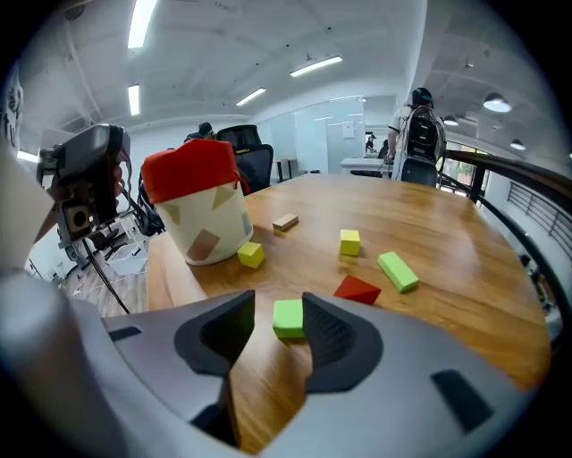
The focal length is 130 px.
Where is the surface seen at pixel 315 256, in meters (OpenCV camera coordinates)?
(0.061, 0.048, 0.221)

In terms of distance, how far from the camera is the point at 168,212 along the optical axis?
18.0cm

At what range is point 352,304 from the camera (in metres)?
0.076

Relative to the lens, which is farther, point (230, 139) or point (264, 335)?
point (230, 139)

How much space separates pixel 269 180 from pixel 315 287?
109.9cm

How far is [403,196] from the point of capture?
38.6cm

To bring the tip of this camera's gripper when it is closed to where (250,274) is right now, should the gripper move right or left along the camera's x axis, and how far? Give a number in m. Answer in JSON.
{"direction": "left", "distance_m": 0.038}

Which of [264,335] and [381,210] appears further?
[381,210]

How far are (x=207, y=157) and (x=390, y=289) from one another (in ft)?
1.025

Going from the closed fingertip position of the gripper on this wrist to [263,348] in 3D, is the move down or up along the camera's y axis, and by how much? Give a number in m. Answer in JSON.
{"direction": "down", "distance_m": 0.071}

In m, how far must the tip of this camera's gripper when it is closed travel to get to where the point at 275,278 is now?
0.089

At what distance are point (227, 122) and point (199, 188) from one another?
561.5 centimetres

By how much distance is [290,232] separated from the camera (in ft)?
0.975

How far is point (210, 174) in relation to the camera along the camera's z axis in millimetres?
183

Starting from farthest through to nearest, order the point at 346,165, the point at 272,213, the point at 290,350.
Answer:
the point at 346,165, the point at 272,213, the point at 290,350

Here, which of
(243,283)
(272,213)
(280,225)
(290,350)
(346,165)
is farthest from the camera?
(346,165)

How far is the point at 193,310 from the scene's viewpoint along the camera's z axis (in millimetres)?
63

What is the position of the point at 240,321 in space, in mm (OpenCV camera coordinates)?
(-28, 69, 86)

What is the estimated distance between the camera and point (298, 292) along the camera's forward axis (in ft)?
0.548

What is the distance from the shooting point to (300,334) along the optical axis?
114mm

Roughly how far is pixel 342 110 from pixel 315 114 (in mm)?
814

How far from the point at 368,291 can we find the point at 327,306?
0.083 metres

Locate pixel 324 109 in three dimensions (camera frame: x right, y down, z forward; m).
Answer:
(1.345, -3.458, 3.076)

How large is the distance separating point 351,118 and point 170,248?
15.077 feet

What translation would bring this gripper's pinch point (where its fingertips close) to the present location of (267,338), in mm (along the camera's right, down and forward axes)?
(-5, 65, 14)

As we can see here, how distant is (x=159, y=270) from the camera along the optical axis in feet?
0.763

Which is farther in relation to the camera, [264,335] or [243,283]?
[243,283]
